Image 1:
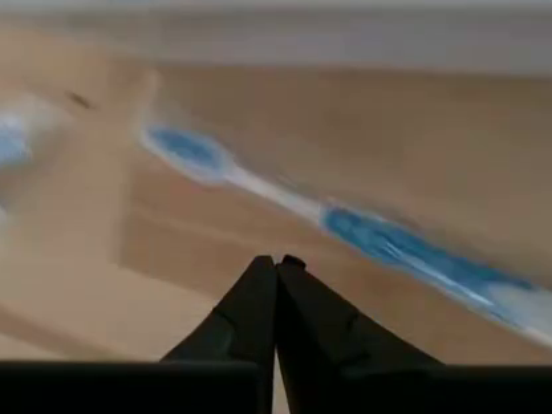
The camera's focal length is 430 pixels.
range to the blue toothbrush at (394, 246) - 0.139 m.
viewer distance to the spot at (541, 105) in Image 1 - 0.129 m.
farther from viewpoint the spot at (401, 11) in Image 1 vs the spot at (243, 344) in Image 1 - The spot at (401, 11) in Image 1.
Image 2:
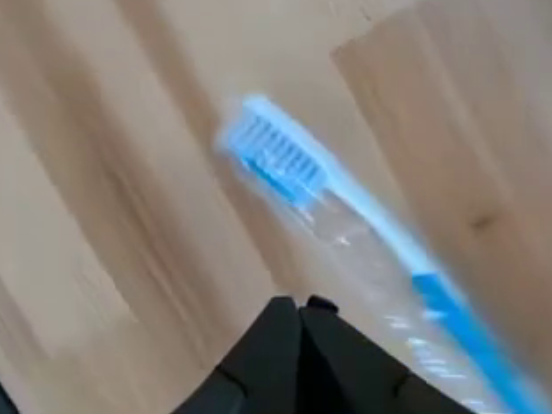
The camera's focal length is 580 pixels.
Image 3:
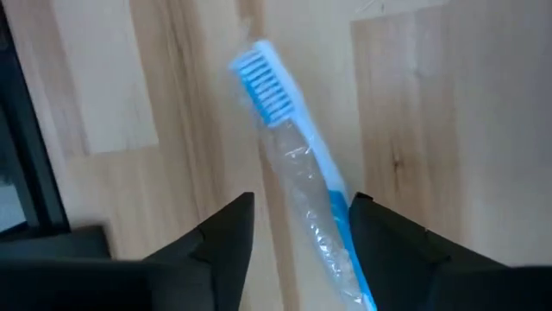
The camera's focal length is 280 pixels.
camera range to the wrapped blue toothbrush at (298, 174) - 0.120 m.
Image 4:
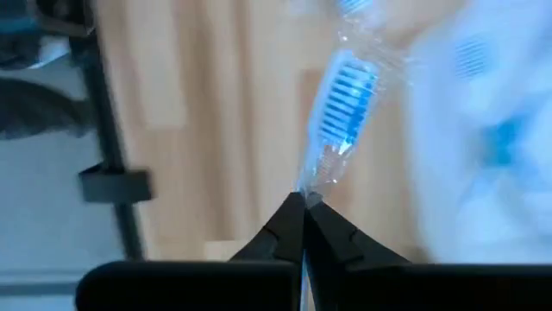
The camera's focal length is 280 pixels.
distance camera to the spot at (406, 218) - 0.230 m.
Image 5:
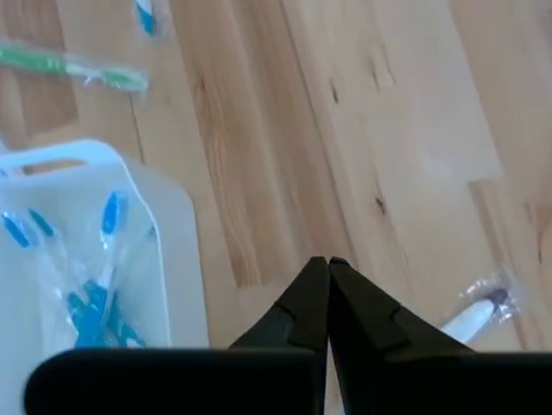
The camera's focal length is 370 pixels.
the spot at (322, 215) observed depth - 0.234 m.
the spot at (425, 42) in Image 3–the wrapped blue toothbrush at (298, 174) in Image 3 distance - 0.072 m.
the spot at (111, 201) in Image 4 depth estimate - 0.226 m.
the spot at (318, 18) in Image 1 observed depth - 0.129 m.
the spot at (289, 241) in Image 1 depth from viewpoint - 0.145 m.
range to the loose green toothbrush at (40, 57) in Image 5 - 0.287 m.
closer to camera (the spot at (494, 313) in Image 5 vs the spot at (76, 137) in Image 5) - The spot at (494, 313) in Image 5.
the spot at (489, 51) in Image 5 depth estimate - 0.218 m.
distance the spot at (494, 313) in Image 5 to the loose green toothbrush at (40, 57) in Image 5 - 0.357 m.
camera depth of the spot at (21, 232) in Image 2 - 0.169 m.
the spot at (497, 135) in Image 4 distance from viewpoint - 0.206 m.
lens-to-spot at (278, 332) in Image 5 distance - 0.063 m.
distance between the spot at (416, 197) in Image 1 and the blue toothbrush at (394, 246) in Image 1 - 0.017 m.
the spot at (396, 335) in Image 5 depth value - 0.062 m.
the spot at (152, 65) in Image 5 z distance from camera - 0.268 m.
